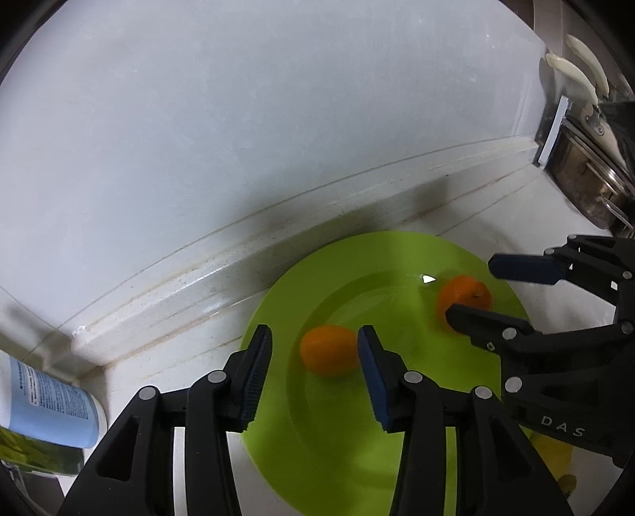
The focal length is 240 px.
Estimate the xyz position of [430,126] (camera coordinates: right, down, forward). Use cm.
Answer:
(9.6, -11.9, 16.0)

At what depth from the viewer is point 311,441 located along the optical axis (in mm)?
121

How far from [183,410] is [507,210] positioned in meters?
0.348

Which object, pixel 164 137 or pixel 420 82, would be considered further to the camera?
pixel 420 82

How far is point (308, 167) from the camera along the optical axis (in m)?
0.147

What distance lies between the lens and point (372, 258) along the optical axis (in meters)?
0.181

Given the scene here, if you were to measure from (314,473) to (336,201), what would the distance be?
183 mm

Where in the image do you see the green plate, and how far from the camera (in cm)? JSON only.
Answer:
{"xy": [397, 258], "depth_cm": 18.0}

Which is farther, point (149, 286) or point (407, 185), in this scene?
point (407, 185)

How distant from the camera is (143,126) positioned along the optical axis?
78 mm

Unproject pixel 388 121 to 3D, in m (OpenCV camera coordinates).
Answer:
(0.052, -0.104, 0.143)

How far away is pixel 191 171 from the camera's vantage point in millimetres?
111

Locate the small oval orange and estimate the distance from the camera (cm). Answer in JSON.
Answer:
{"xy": [328, 355], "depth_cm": 12.9}

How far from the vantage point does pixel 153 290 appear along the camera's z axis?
149 mm

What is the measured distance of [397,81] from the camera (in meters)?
0.118

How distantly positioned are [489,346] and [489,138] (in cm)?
26.2

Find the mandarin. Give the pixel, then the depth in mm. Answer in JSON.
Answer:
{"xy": [464, 296], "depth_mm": 133}

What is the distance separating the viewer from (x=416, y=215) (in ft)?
0.723

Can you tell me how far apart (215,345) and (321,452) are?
0.110 metres

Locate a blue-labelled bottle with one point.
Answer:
(48, 409)

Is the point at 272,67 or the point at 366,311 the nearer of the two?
the point at 272,67
